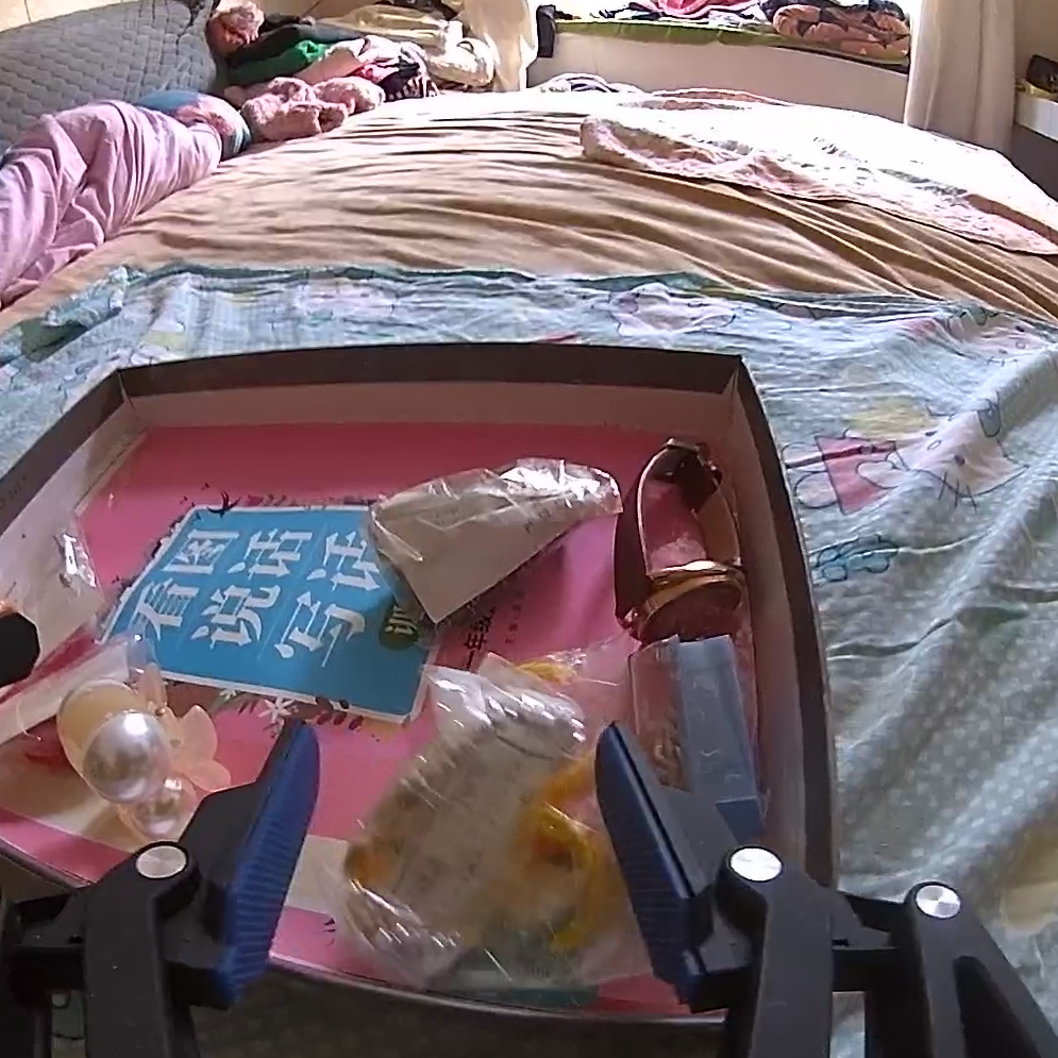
The small blue box seen at (708,718) would fall on which page of a book spread, left or right, if the image is printed as-is? Answer: right
Should a planner that only sees the left half of the picture be able to grasp the small blue box seen at (708,718)? Answer: no
